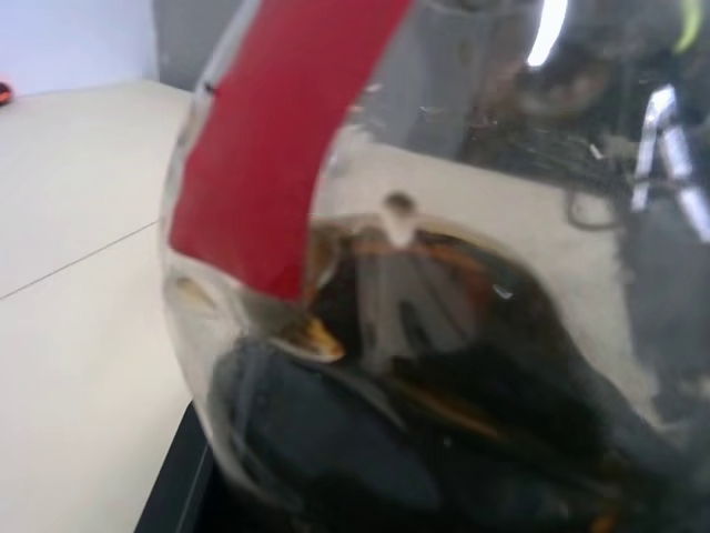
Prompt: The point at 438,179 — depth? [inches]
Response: The camera is 4.7 in from the point at 438,179.

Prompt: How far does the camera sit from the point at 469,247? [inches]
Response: I'd estimate 4.3 in.

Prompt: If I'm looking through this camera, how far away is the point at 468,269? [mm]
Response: 106 mm, roughly.

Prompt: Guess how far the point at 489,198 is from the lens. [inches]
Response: Its depth is about 4.7 in.

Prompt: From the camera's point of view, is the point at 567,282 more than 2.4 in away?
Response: yes

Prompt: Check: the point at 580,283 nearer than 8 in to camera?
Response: yes

